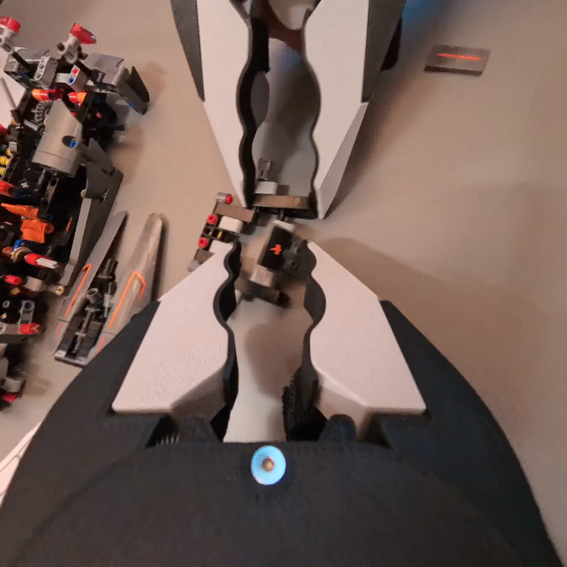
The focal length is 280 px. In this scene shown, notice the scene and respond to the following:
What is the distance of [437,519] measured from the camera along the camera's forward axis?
46 millimetres

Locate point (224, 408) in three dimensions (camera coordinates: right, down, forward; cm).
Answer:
(-3.6, 7.3, 16.5)

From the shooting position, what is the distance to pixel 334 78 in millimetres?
119

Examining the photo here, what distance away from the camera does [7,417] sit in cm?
19.3

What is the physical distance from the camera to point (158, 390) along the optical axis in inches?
2.57

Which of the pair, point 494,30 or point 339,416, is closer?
point 339,416

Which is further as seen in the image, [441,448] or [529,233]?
[529,233]

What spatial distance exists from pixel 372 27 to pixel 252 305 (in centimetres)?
14.3

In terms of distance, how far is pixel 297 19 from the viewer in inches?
5.17

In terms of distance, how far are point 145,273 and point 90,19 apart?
275mm

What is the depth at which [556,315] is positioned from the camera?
14.5cm

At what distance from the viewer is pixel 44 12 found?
263mm

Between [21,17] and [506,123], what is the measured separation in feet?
1.520

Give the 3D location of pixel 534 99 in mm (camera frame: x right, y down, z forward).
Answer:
(142, -106, 162)

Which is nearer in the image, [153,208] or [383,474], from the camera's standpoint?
[383,474]

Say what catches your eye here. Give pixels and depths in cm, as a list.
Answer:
- small sub-assembly [226,224]: 16.9 cm
- large model [29,174]: 18.3 cm
- desk [476,264]: 15.5 cm
- black beam [279,201]: 16.4 cm

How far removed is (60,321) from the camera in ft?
0.576

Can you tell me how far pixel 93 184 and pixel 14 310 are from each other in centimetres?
10.2
